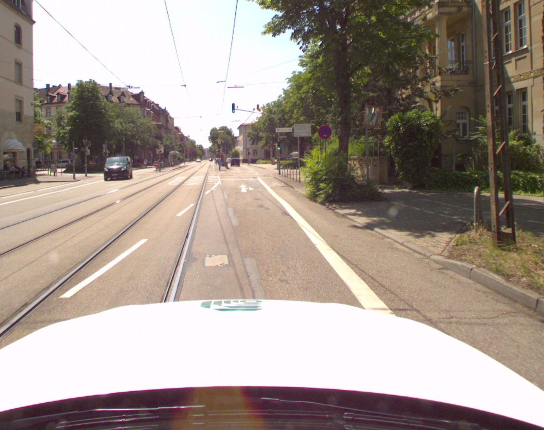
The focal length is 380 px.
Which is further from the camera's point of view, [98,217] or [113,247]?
[98,217]

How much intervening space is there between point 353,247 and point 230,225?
2.96 m

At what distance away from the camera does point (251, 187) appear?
67.3ft

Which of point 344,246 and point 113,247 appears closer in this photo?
point 113,247

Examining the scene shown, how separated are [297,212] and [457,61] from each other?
57.0ft

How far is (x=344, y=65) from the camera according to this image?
44.2 ft

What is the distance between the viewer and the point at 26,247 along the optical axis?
21.2ft

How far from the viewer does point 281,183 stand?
25.0 m

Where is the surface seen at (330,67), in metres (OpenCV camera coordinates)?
(2.08, -5.24, 13.31)

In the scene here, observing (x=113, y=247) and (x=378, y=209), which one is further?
(x=378, y=209)

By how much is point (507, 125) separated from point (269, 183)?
62.4ft

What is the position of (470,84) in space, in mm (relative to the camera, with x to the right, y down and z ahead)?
(10599, -7023, 21104)

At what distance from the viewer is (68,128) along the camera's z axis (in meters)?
51.4

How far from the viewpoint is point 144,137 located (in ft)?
242

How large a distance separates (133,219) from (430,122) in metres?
12.2

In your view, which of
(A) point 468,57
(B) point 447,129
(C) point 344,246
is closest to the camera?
(C) point 344,246

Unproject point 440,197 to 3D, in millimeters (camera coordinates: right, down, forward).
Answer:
(5510, -664, 13432)

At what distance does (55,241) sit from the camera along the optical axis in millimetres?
6929

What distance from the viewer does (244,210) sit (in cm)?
1139

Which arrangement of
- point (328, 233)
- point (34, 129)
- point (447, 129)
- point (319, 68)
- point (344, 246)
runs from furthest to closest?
point (34, 129)
point (447, 129)
point (319, 68)
point (328, 233)
point (344, 246)

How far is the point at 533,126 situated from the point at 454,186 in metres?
5.69

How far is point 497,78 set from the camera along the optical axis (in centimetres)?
594

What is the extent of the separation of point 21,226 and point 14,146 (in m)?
26.6
